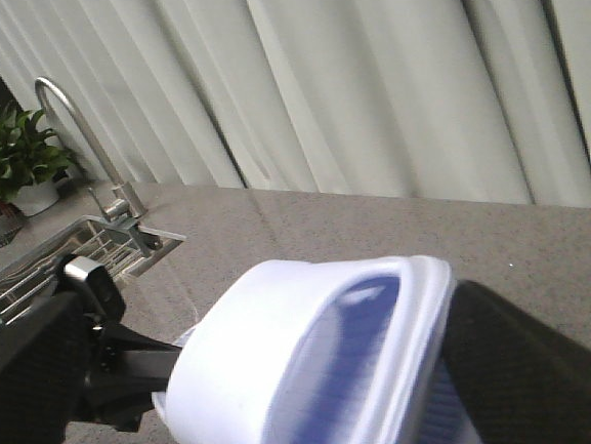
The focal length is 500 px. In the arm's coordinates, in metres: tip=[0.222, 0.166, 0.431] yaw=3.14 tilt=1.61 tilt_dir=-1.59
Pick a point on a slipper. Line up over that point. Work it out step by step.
Slipper: at (243, 381)
Going straight down, the gripper lands at: (305, 395)
Offset right in the image ≈ -0.016 m
Offset up in the image ≈ 0.012 m
Image right, in the arm's axes = (cos(yaw), sin(yaw)) = (cos(3.14), sin(3.14)) = (-1.000, 0.002)
Image up, in the arm's axes = (-sin(yaw), cos(yaw)) = (-0.002, -1.000)
Move = offset right * image right + offset up * image up = -0.016 * (-1.000, 0.002) + 0.012 * (-0.002, -1.000) = (0.016, -0.012) m
Goal = tip + move = (0.222, 0.166) + (0.016, -0.012) = (0.238, 0.154) m
Distance to move = sqrt(0.016^2 + (-0.012)^2) = 0.02000 m
Lined up to begin with (within 0.02 m)? 0.02000 >= 0.02, so no
